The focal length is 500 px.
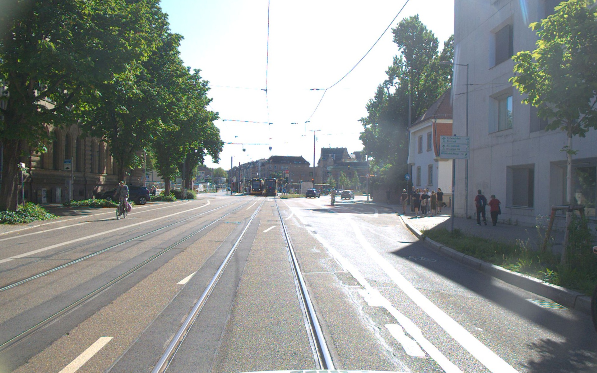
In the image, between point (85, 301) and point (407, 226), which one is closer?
point (85, 301)

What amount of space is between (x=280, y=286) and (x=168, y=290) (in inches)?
67.6

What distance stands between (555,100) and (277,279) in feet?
21.1

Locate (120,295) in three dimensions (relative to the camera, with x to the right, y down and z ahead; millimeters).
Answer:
(-2599, 1516, 7127)

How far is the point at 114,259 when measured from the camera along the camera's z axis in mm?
10682

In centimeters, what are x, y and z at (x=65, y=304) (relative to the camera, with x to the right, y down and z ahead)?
(-311, 151, 658)

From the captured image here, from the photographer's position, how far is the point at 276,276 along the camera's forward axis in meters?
8.83

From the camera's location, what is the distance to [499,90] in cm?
2541

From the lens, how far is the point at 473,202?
28617 mm

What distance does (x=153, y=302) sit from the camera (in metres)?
6.59

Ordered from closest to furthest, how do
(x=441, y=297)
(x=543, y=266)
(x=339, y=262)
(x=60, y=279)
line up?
(x=441, y=297), (x=60, y=279), (x=543, y=266), (x=339, y=262)

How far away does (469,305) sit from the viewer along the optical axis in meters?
6.92

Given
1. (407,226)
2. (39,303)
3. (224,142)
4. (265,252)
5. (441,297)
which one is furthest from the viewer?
(224,142)

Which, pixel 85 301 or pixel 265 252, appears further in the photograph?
pixel 265 252

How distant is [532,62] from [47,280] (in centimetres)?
958

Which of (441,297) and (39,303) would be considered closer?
(39,303)

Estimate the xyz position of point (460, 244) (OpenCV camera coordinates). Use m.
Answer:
(4.22, 1.56, 13.46)

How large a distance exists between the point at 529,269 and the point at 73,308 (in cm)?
787

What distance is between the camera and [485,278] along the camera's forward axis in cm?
922

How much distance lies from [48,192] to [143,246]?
92.3 feet

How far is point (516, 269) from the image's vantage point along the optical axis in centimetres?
969

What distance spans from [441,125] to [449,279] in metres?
40.1

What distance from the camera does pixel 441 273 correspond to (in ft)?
31.7
